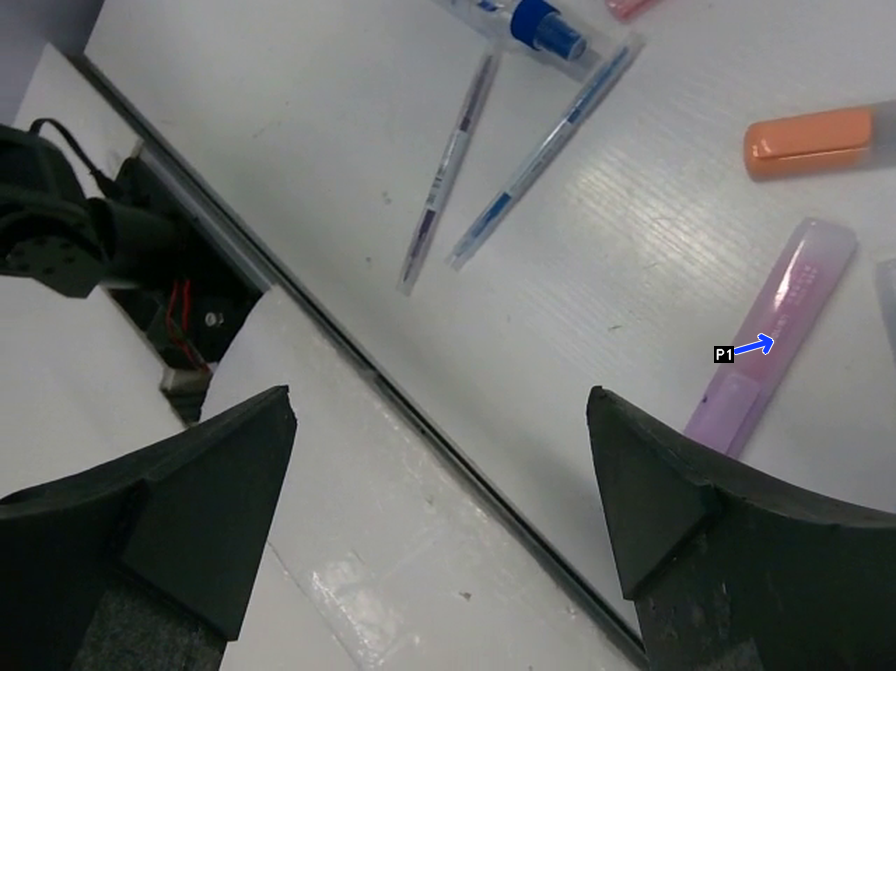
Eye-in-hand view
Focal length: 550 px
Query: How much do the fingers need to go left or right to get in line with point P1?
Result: 13.8 centimeters to the right
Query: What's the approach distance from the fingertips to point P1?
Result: 6.7 centimeters
